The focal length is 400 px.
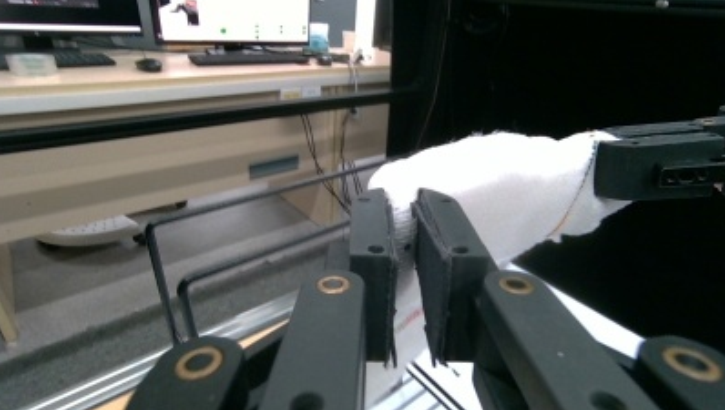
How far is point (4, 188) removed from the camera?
103.9 cm

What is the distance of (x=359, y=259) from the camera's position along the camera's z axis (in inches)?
3.09

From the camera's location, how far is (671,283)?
1.065 meters

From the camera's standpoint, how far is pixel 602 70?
1.104 meters

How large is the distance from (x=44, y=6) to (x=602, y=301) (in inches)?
77.53

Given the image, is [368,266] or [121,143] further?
[121,143]

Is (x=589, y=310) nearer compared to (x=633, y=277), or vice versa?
(x=589, y=310)

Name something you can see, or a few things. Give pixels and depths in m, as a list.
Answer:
- cloth (492, 190): 0.125 m

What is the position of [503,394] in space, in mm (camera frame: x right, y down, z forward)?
(23, 30, 63)

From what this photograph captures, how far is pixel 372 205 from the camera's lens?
99 mm

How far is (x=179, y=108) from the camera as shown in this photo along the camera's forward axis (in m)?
1.195

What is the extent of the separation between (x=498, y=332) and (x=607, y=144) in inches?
5.05

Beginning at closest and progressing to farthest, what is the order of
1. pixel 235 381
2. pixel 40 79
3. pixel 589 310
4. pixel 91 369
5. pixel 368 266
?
1. pixel 235 381
2. pixel 368 266
3. pixel 589 310
4. pixel 40 79
5. pixel 91 369

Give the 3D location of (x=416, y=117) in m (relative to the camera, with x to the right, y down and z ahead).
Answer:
(0.197, -0.320, 1.445)

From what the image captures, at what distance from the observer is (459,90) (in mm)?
1451

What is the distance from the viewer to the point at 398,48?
131.1 centimetres

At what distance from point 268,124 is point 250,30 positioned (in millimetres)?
428

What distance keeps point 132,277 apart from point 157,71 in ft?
2.501
